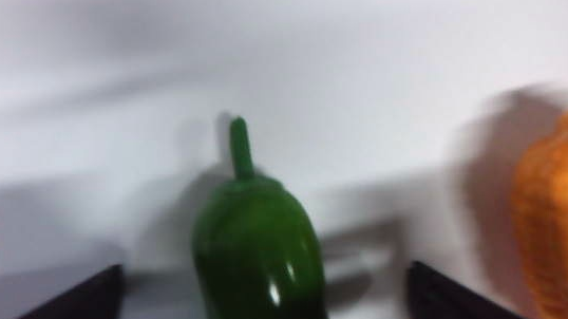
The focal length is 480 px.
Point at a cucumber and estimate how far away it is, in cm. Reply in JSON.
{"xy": [268, 310], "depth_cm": 10.9}
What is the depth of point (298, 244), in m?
0.114
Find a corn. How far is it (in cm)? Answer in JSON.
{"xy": [557, 225], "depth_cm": 11.3}
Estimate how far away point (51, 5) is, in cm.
14.4
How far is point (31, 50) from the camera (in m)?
0.143
